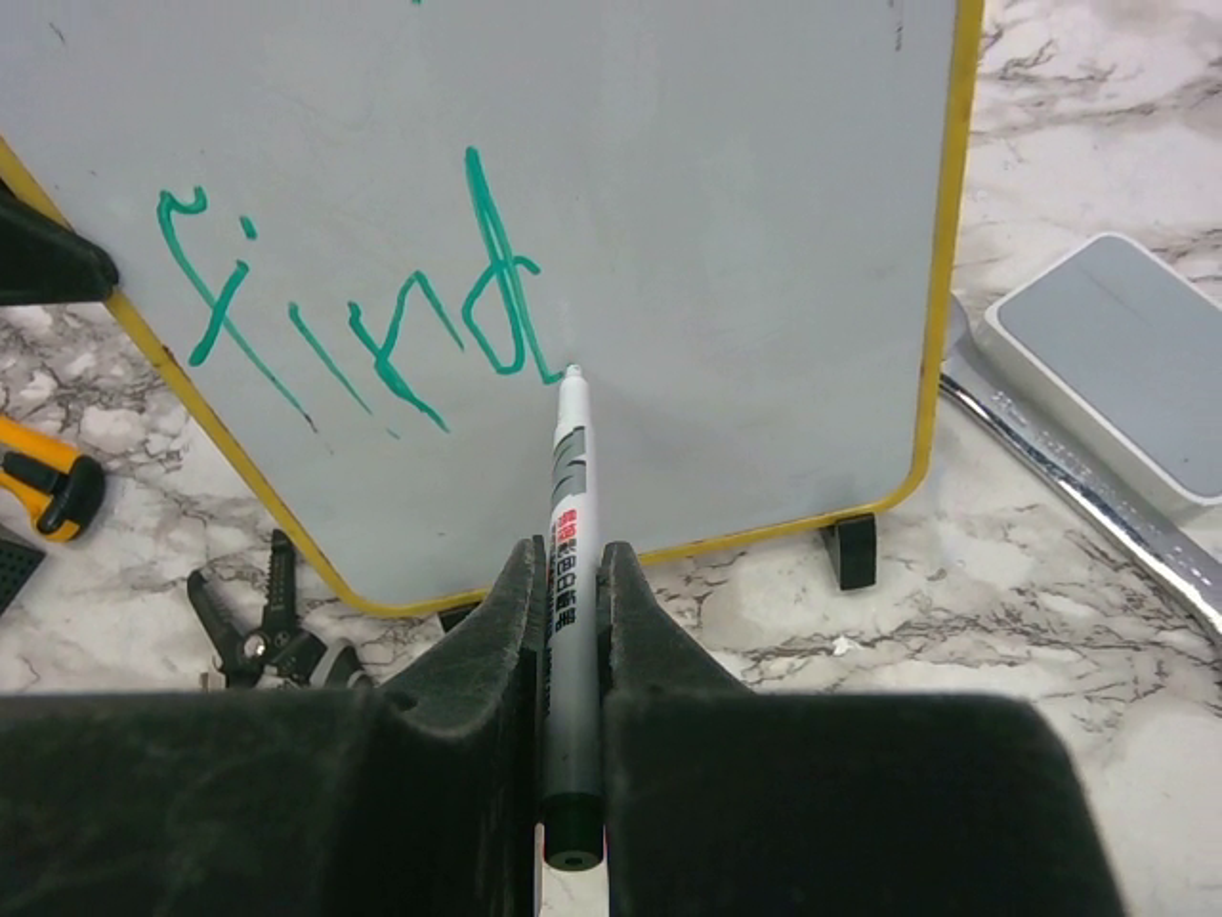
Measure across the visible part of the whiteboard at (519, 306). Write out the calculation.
True size ≈ 20.9 cm
Opposite edges: (113, 306), (940, 306)
Apparent size = 940 − 113 = 827 px
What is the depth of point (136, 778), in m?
0.032
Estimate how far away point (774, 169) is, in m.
0.167
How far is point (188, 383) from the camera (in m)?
0.197
